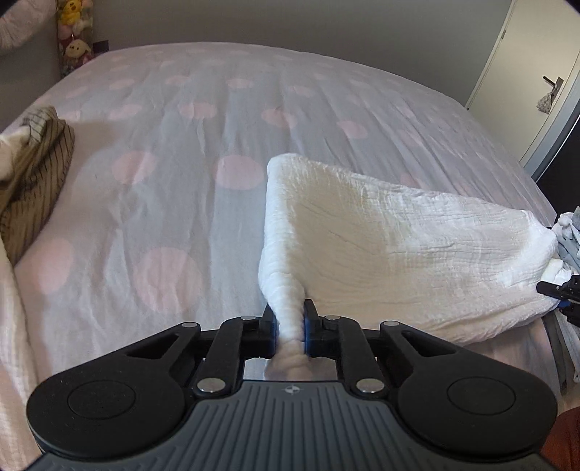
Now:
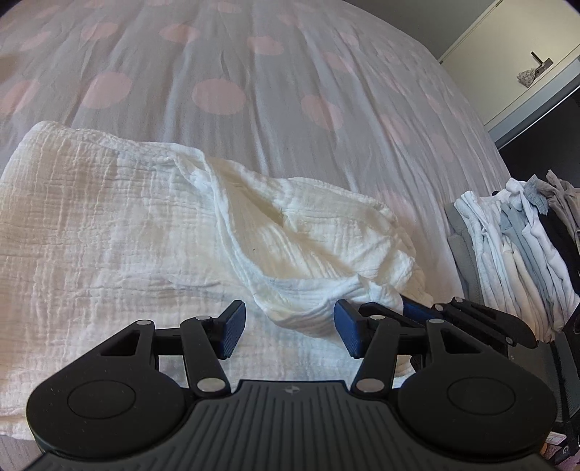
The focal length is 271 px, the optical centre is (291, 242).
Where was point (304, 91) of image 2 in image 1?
[398, 170]
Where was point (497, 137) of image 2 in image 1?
[531, 171]
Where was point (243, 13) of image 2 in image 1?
[319, 97]
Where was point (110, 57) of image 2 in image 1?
[227, 139]
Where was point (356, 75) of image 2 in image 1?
[426, 148]
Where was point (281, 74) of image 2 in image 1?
[377, 156]
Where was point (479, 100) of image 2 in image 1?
[508, 139]
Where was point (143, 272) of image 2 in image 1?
hidden
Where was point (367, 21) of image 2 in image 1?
[408, 89]
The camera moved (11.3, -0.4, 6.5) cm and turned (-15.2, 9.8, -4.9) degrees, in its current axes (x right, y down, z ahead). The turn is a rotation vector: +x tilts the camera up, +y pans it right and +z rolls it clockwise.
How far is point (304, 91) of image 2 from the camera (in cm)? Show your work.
Same point in image 1: (398, 170)
Lens distortion: too large to triangulate
Depth by eye: about 36.4 cm
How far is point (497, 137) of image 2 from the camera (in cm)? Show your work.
Same point in image 1: (531, 171)
Lens distortion: too large to triangulate
Depth by eye: about 139.3 cm
